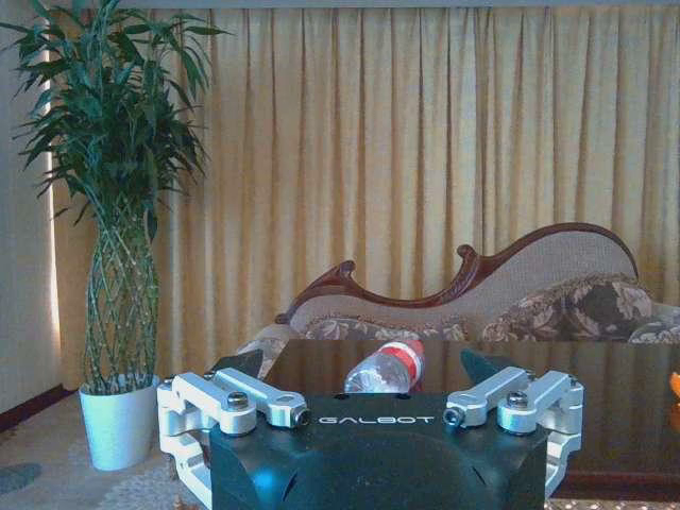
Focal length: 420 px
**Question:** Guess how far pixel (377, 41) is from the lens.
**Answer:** 244 cm

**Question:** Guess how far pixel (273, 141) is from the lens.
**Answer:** 248 cm

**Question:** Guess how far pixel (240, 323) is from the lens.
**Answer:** 256 cm

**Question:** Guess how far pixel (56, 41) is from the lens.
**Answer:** 158 cm

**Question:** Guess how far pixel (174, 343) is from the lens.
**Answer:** 251 cm

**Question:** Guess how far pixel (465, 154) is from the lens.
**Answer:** 241 cm

